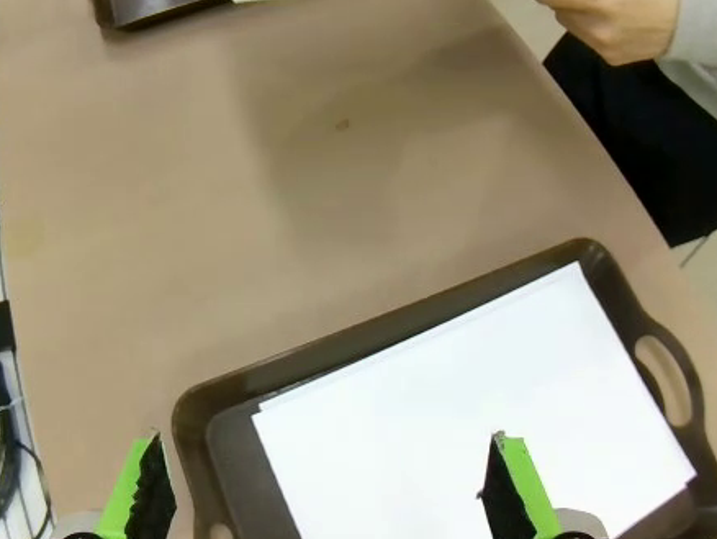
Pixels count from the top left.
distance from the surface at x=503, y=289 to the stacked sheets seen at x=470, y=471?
15.0 cm
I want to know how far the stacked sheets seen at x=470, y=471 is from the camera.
43.1 cm
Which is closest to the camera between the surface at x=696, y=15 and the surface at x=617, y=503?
the surface at x=696, y=15
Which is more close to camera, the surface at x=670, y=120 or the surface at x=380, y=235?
the surface at x=380, y=235
